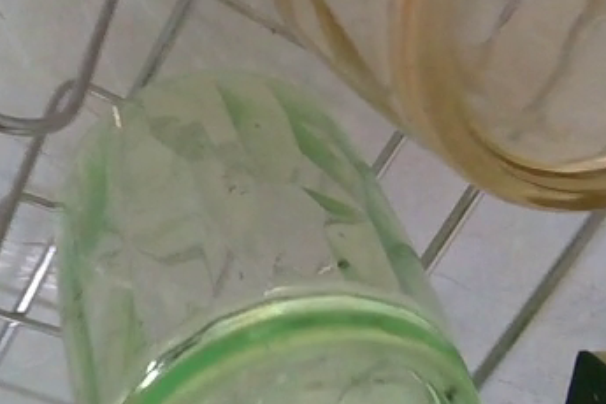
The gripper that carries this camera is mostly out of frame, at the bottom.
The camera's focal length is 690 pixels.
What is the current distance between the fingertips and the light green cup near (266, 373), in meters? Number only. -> 0.005
